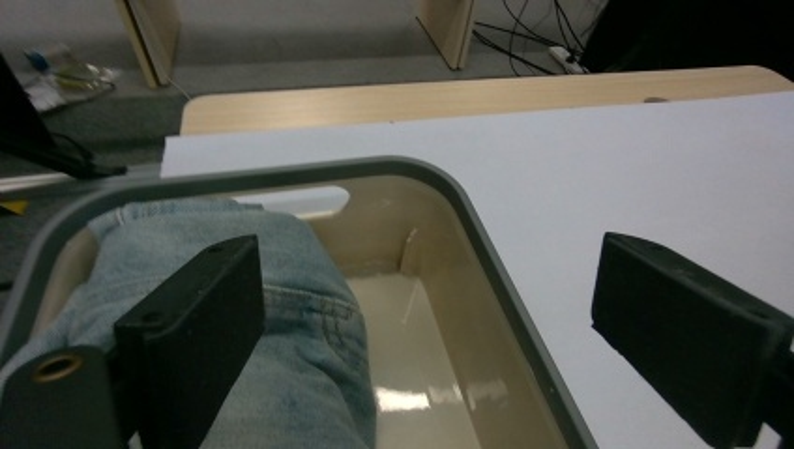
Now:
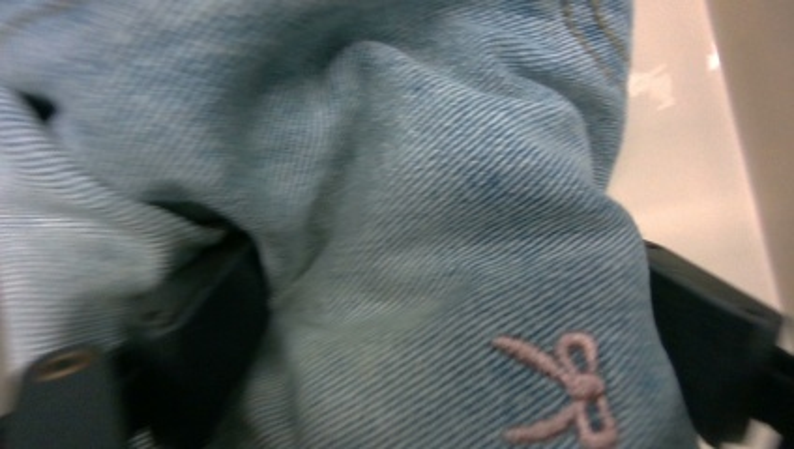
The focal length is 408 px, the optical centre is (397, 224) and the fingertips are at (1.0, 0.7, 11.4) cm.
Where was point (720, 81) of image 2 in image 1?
[465, 413]
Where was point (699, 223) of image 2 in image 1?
out of view
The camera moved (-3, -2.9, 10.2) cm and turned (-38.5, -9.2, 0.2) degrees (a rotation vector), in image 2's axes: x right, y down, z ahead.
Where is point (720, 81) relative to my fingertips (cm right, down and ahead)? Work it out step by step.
In image 1: (465, 413)
Lens distortion: small
With the camera's turn undone = (465, 413) rotated by (38.5, 9.2, -0.2) degrees = (530, 126)
Parallax in x = 530 - 720 = -190 px
Pixels from centre = 530 - 397 = 133 px
Depth = (focal length · move right - pixels from centre · move ahead) / parallax = (408 · (-3) - 133 · 10.2) / (-190) = (-1224 - 1356.6) / (-190) = -2580.6 / (-190) = 13.6 cm
Right of the camera = (x - centre x) · depth / focal length = (720 - 397) · 13.6 / 408 = 10.8 cm
Down from the camera = (y - centre y) · depth / focal length = (81 - 224) · 13.6 / 408 = -4.8 cm
From the fingertips = (right, down, depth) - fingertips = (10.8, -4.8, 13.6) - (1.0, 0.7, 11.4) = (9.8, -5.5, 2.2) cm
Would closing now pinch that exact spot? no
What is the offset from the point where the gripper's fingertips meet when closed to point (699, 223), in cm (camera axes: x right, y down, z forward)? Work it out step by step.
In image 1: out of view, so can't triangulate
Estimated depth ≈ 13.9 cm
Right of the camera = (x - centre x) · depth / focal length = (699 - 397) · 13.9 / 408 = 10.3 cm
Down from the camera = (y - centre y) · depth / focal length = (223 - 224) · 13.9 / 408 = 0.0 cm
From the fingertips = (right, down, depth) - fingertips = (10.3, 0.0, 13.9) - (1.0, 0.7, 11.4) = (9.3, -0.7, 2.5) cm
Would closing now pinch that exact spot? no
